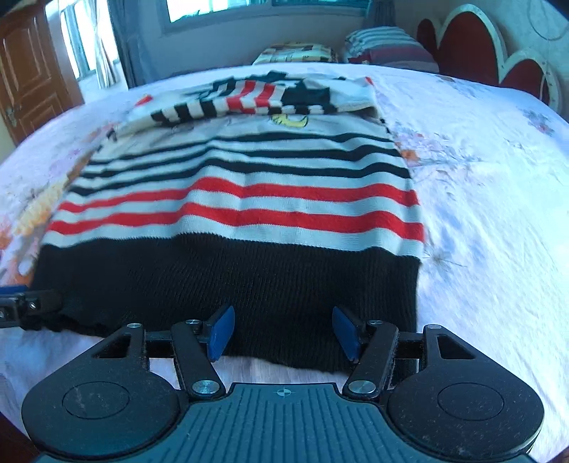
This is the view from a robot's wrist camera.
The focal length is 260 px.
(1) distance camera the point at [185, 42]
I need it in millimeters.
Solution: 1517
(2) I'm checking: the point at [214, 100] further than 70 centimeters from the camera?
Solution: no
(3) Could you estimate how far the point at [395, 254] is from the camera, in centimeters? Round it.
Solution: 18
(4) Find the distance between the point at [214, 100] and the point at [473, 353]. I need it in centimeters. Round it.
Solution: 41
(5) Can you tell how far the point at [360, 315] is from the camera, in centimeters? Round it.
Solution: 16
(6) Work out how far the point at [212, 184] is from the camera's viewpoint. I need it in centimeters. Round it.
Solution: 24
